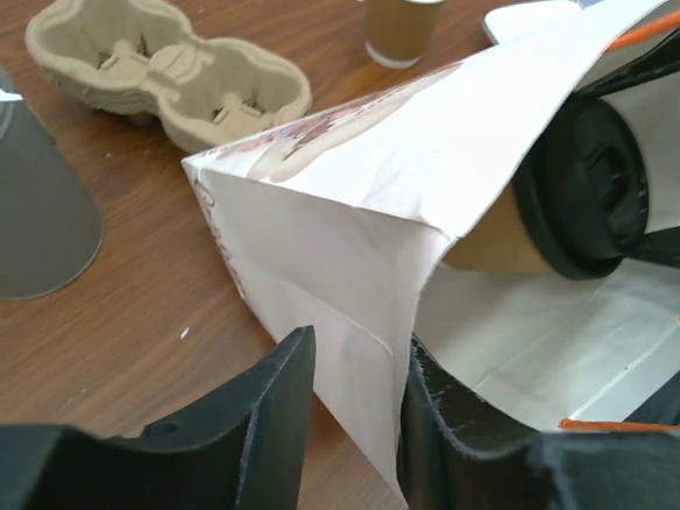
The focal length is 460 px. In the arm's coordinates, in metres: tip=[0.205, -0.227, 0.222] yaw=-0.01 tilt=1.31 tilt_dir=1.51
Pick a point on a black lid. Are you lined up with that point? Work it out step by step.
Black lid: at (580, 179)
Spot straight below the gripper: (317, 422)
Gap right in the picture ≈ 0.083 m
Gap up in the picture ≈ 0.062 m
Picture right, in the arm's axes = (cos(yaw), sin(yaw)) = (cos(-0.01), sin(-0.01)) = (1.000, -0.010)
Picture up, in the arm's axes = (-sin(yaw), cos(yaw)) = (0.010, 1.000)
Move = gap right × picture right + gap up × picture up = 0.083 × (1.000, -0.010) + 0.062 × (0.010, 1.000) = (0.084, 0.061) m
Target = tip + move = (0.205, -0.227) + (0.084, 0.061) = (0.289, -0.166) m
Length of the move = √(0.084² + 0.061²) = 0.104 m
Lined up (within 0.02 m)? 0.104 ≥ 0.02, so no
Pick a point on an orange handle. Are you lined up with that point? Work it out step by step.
Orange handle: at (677, 21)
Spot straight below the gripper: (317, 422)
Gap right in the picture ≈ 0.081 m
Gap up in the picture ≈ 0.075 m
Picture right, in the arm's axes = (cos(yaw), sin(yaw)) = (cos(-0.01), sin(-0.01)) = (1.000, -0.010)
Picture up, in the arm's axes = (-sin(yaw), cos(yaw)) = (0.010, 1.000)
Move = gap right × picture right + gap up × picture up = 0.081 × (1.000, -0.010) + 0.075 × (0.010, 1.000) = (0.082, 0.074) m
Target = tip + move = (0.205, -0.227) + (0.082, 0.074) = (0.287, -0.153) m
Length of the move = √(0.082² + 0.074²) = 0.110 m
Lined up (within 0.02 m)? 0.110 ≥ 0.02, so no
